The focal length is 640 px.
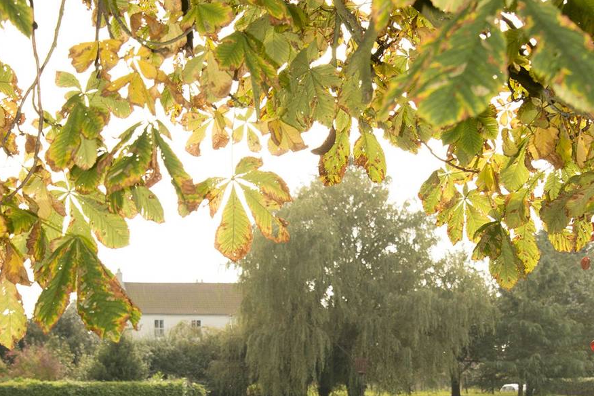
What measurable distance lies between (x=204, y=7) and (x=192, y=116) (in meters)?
0.82

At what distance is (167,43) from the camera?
113cm

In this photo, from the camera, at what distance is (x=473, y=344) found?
82.4 ft

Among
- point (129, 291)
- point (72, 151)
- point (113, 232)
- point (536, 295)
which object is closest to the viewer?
point (72, 151)

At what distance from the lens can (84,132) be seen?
1.19 metres

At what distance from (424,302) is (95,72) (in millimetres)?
16138

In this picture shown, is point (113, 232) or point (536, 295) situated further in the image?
point (536, 295)

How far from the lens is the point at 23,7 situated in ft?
2.53

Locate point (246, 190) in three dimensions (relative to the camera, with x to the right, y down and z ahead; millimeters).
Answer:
(-110, -17, 1394)

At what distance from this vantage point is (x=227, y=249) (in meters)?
1.42

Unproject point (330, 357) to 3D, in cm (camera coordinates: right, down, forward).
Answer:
(97, 459, 1838)

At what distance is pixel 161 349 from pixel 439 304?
9.89 metres

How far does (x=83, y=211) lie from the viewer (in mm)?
1535

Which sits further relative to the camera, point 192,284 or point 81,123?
point 192,284

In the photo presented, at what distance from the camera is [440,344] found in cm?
1736

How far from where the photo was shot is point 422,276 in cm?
1841

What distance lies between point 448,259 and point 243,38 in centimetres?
1793

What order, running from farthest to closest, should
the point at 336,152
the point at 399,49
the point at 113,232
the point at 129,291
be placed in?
1. the point at 129,291
2. the point at 399,49
3. the point at 336,152
4. the point at 113,232

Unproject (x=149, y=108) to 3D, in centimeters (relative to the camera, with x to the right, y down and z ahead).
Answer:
(-30, -18, 129)

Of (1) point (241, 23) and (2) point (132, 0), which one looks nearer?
(1) point (241, 23)

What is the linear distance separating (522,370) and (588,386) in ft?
28.0

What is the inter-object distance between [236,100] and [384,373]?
1616 cm

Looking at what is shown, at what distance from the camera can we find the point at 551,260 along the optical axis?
24781mm
